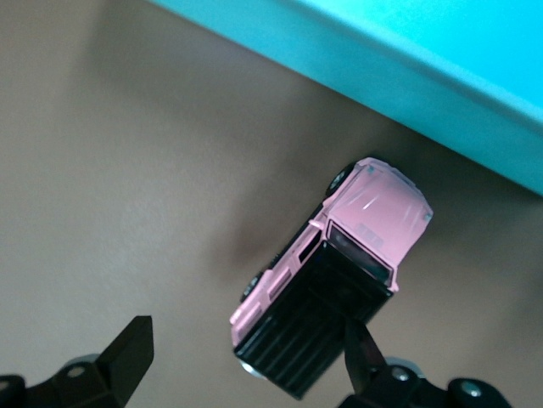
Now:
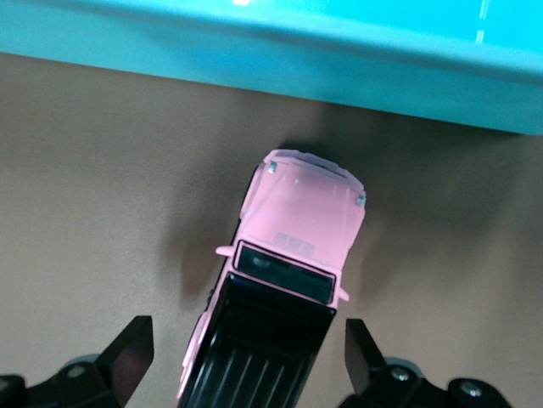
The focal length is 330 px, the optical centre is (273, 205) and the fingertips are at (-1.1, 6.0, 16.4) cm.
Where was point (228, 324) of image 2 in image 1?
[312, 279]
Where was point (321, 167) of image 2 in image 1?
[405, 182]
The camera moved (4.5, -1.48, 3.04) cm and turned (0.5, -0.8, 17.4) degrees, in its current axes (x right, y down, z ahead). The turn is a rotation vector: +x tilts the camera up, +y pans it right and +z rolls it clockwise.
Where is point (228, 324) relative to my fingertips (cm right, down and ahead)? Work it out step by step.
In image 1: (312, 279)
Lens distortion: small
Without the rotation = (312, 279) rotated by (-0.5, 0.8, -17.4) degrees = (338, 266)
Parallax in x = 338 - 228 = 110 px
Pixels from centre = 338 - 273 = 65 px
Depth = (focal length * move right - pixels from centre * move ahead) / parallax = (330 * 4.5 - 65 * 3.04) / 110 = (1485 - 197.6) / 110 = 1287.4 / 110 = 11.7 cm
Right of the camera = (x - centre x) * depth / focal length = (228 - 273) * 11.7 / 330 = -1.6 cm
Down from the camera = (y - centre y) * depth / focal length = (324 - 205) * 11.7 / 330 = 4.2 cm
Offset = (right, down, depth) - fingertips = (-1.6, 4.2, 11.7) - (-1.1, 6.0, 16.4) = (-0.5, -1.8, -4.7) cm
Would the fingertips close on that exact spot? no
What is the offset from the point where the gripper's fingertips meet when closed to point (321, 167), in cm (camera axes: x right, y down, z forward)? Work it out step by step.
In image 1: (405, 182)
Lens distortion: small
Without the rotation = (405, 182) rotated by (-0.5, 0.8, -17.4) degrees = (398, 145)
Parallax in x = 398 - 321 = 77 px
Pixels from centre = 398 - 273 = 125 px
Depth = (focal length * move right - pixels from centre * move ahead) / parallax = (330 * 4.5 - 125 * 3.04) / 77 = (1485 - 380) / 77 = 1105 / 77 = 14.4 cm
Right of the camera = (x - centre x) * depth / focal length = (321 - 273) * 14.4 / 330 = 2.1 cm
Down from the camera = (y - centre y) * depth / focal length = (167 - 205) * 14.4 / 330 = -1.7 cm
Offset = (right, down, depth) - fingertips = (2.1, -1.7, 14.4) - (-1.1, 6.0, 16.4) = (3.2, -7.7, -2.0) cm
Would the fingertips close on that exact spot? no
